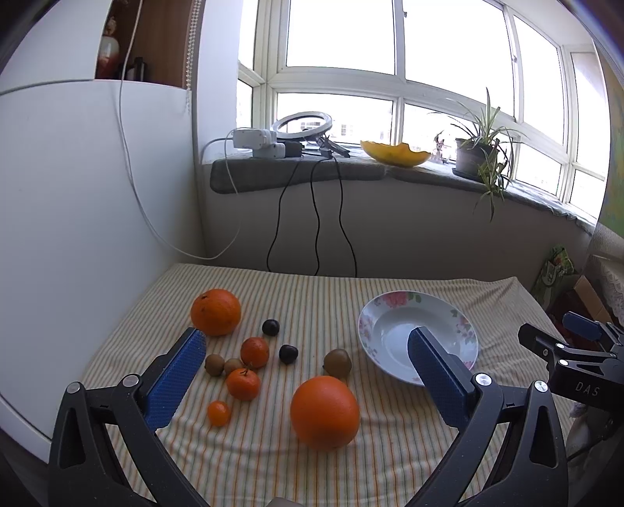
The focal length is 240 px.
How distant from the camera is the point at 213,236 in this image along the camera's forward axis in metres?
0.602

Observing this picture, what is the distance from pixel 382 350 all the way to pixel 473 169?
22.10 inches

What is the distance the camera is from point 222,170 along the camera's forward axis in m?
0.518

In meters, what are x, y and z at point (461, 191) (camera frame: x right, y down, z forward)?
(0.390, -0.171, 0.498)

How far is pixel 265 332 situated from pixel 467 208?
0.567 metres

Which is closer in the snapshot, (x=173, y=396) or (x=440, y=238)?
(x=173, y=396)

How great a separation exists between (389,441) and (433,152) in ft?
4.132

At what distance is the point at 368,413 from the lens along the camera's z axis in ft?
0.690

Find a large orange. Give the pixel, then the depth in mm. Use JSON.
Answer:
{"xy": [325, 412], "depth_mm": 164}

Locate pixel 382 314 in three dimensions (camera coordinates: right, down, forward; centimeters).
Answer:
(10.7, 8.0, 32.7)

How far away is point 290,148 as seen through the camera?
0.544 m

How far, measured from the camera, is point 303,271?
613mm

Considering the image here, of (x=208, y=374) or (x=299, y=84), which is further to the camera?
(x=299, y=84)

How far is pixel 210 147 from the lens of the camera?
0.540 m

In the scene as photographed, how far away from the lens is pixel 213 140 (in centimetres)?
54.2

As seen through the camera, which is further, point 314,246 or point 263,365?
point 314,246

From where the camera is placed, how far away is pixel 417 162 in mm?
497

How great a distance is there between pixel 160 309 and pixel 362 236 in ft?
1.534
